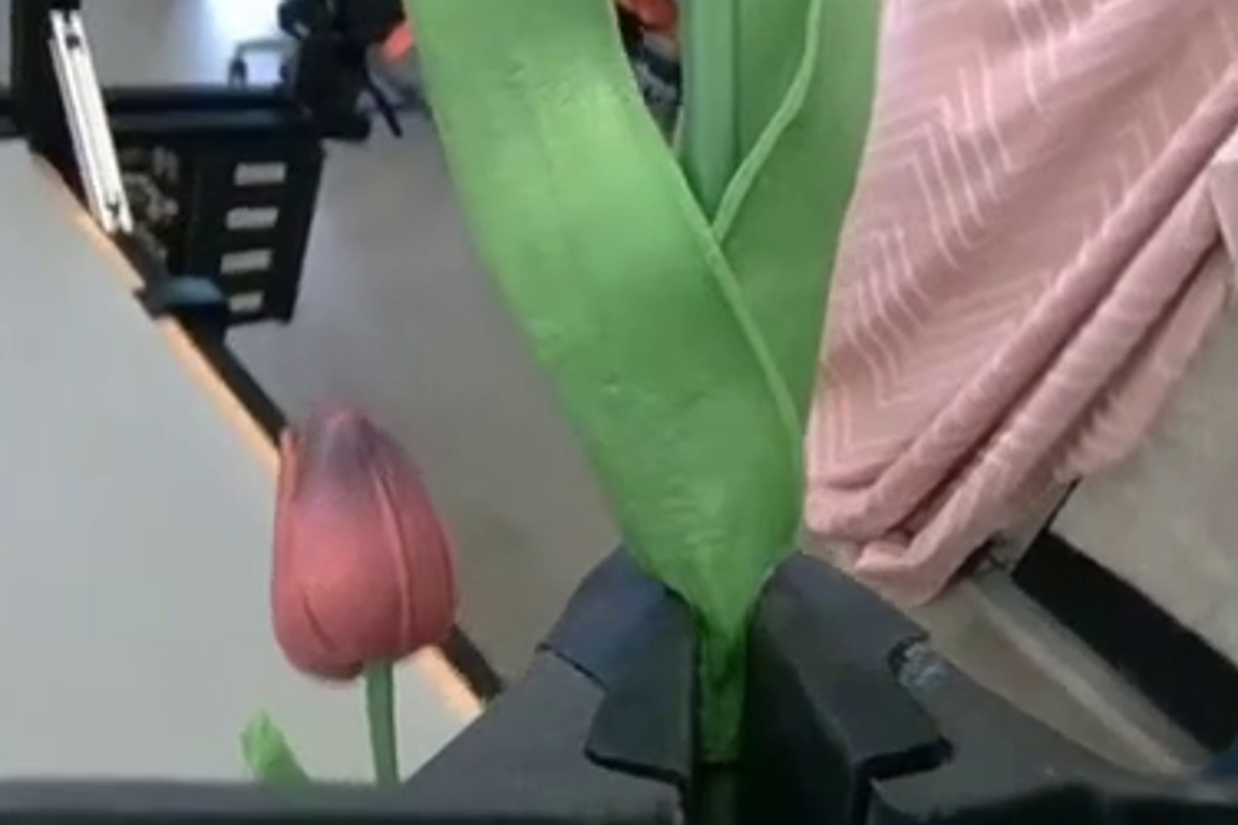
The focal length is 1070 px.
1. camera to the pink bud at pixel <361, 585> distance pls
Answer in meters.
0.172 meters
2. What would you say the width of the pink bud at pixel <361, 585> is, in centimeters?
2.8 centimeters
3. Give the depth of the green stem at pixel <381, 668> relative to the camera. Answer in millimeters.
177 millimeters
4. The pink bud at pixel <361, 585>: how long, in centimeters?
4.3 centimeters
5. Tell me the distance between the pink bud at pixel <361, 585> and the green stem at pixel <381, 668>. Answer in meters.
0.016 meters
